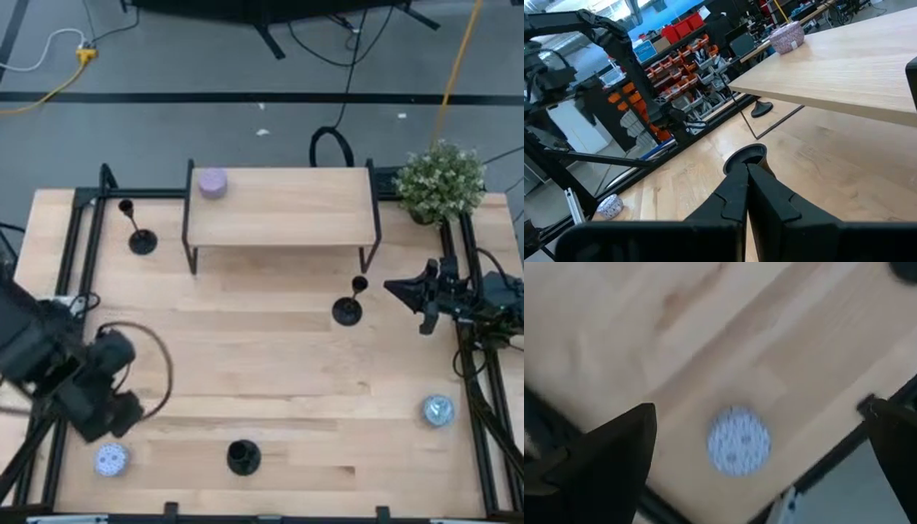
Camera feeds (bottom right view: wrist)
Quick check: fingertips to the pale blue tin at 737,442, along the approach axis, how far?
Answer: Measured along the approach axis, the fingertips are short of the pale blue tin at 737,442 by 0.18 m.
